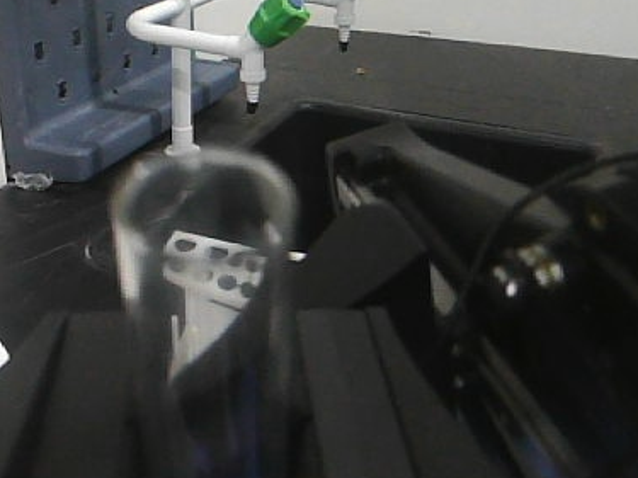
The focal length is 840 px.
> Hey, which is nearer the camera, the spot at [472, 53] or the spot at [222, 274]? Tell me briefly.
That's the spot at [222, 274].
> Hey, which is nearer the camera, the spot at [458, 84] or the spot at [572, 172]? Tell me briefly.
That's the spot at [572, 172].
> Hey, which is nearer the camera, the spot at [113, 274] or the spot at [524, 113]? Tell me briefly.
That's the spot at [113, 274].
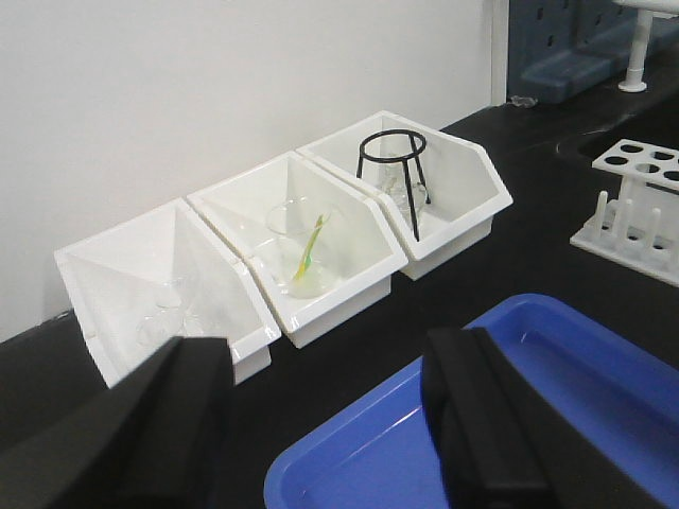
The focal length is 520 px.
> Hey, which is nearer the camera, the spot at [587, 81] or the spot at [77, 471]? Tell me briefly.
That's the spot at [77, 471].
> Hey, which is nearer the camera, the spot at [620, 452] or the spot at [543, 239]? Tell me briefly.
That's the spot at [620, 452].
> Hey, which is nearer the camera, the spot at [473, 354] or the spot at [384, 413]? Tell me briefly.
That's the spot at [473, 354].
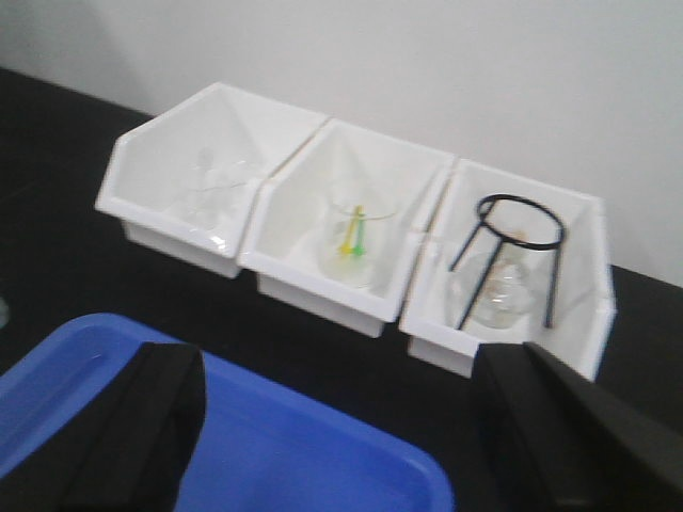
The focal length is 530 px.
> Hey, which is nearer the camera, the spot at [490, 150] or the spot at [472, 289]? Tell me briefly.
That's the spot at [472, 289].
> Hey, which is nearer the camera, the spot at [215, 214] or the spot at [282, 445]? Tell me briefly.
That's the spot at [282, 445].
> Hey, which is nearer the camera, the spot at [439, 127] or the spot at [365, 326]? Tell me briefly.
That's the spot at [365, 326].
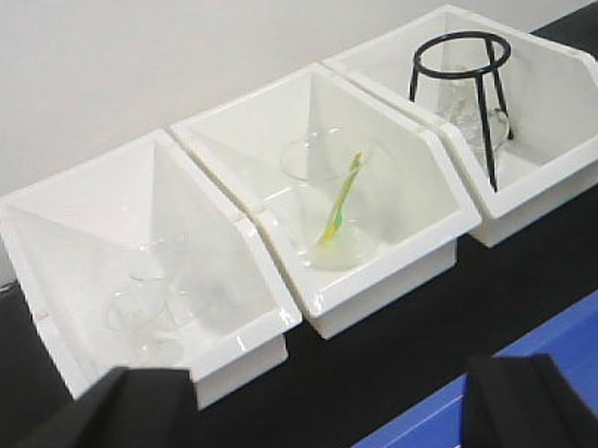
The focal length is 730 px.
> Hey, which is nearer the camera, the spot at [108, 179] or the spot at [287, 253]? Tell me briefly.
That's the spot at [287, 253].
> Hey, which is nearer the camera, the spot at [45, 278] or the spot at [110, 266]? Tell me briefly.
That's the spot at [45, 278].
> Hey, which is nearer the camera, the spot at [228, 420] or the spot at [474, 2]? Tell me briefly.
That's the spot at [228, 420].
